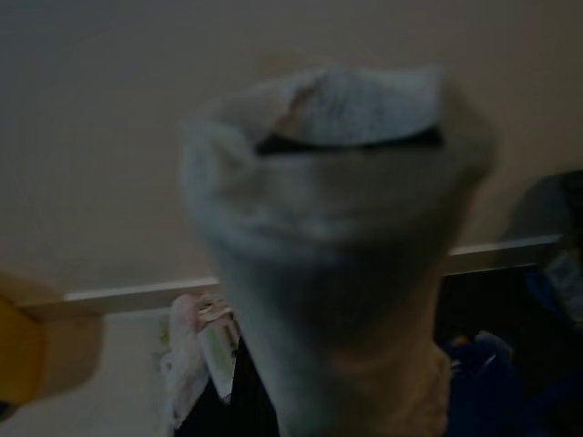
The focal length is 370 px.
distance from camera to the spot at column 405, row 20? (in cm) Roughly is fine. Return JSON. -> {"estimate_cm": 29}
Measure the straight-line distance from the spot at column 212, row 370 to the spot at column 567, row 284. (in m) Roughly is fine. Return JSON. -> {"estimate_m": 0.55}
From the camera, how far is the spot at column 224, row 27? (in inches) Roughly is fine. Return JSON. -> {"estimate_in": 11}
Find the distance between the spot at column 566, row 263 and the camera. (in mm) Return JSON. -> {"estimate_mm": 552}
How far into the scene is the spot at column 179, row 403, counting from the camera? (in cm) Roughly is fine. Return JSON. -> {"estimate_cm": 53}
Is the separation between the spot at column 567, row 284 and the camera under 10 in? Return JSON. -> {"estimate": false}
